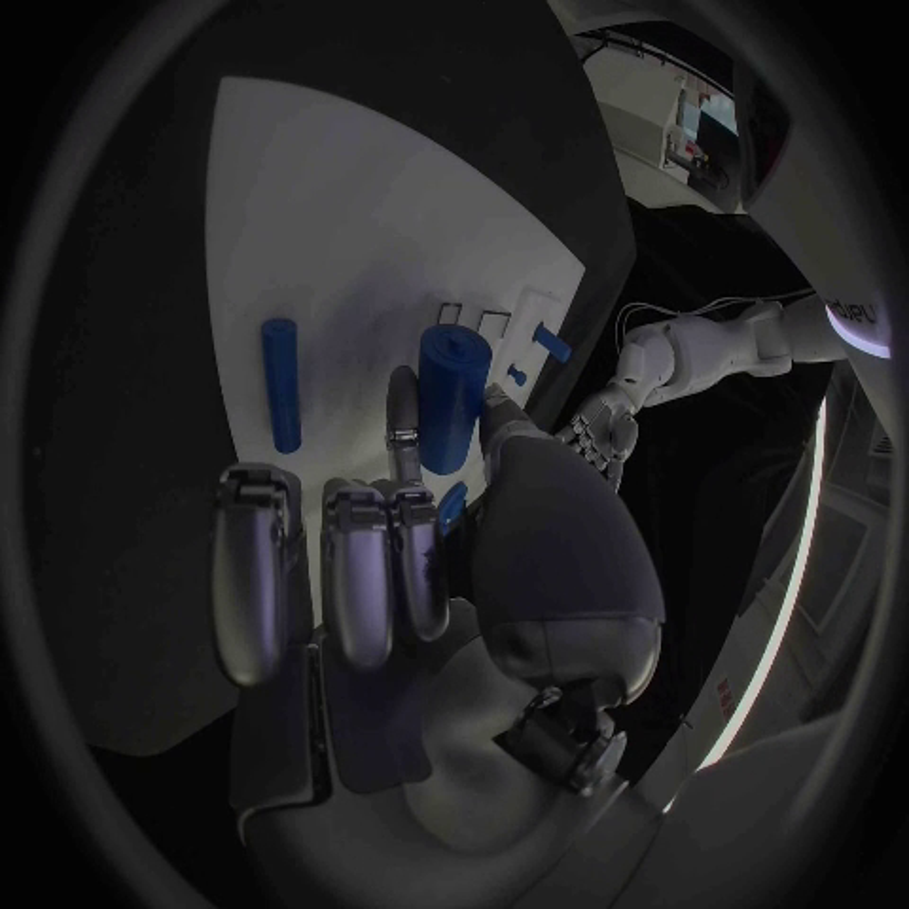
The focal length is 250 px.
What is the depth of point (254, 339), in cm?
8.4
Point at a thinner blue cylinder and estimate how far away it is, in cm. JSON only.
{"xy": [279, 336], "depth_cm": 7.9}
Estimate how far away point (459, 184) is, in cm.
11.0
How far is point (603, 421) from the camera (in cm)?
37.2
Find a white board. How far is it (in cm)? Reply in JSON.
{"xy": [332, 216], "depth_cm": 8.0}
